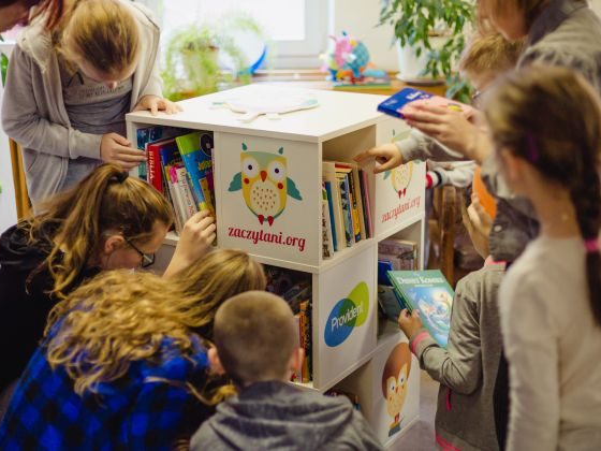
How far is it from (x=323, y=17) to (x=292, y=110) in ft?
6.58

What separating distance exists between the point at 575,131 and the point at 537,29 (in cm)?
43

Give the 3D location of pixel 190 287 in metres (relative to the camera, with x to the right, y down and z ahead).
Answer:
(-0.23, 0.13, 1.83)

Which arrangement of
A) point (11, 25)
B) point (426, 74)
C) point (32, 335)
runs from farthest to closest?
point (426, 74) > point (32, 335) > point (11, 25)

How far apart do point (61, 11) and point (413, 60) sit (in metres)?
2.15

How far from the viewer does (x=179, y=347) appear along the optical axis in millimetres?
1683

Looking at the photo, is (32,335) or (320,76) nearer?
(32,335)

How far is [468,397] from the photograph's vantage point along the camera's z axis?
2.23 m

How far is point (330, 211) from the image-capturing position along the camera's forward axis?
229 centimetres

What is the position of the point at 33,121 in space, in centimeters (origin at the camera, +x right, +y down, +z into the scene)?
(-76, -29, 252)

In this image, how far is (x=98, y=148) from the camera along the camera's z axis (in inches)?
98.6

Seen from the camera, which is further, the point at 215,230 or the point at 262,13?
the point at 262,13

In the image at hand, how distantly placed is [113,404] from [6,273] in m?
0.58

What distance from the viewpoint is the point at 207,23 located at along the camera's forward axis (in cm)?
404

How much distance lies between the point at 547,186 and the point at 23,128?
1699 mm

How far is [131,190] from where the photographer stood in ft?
6.95

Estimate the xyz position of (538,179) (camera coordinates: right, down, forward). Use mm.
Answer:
(338, -65, 1270)

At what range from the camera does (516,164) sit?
128cm

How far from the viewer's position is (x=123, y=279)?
1873 millimetres

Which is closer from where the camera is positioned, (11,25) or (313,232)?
(11,25)

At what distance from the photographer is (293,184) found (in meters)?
2.21

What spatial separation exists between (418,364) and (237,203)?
3.11ft

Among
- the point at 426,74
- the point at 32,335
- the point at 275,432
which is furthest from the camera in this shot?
the point at 426,74
